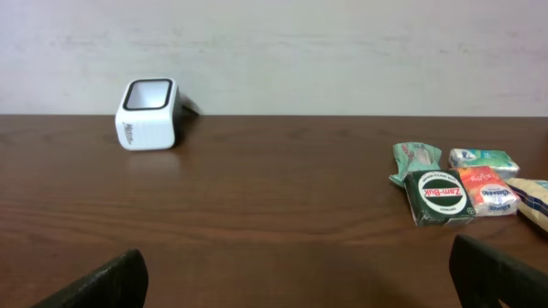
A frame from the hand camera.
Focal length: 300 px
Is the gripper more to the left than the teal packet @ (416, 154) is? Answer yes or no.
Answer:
yes
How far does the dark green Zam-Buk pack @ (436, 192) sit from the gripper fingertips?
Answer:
30.1 cm
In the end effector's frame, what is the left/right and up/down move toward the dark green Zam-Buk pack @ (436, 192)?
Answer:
right by 16.8 cm / down by 10.5 cm
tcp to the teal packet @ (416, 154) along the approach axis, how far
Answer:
31.7 cm
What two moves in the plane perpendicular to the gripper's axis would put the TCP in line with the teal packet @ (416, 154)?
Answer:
right by 17.6 cm / down by 9.5 cm
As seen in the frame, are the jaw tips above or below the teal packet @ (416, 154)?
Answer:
below
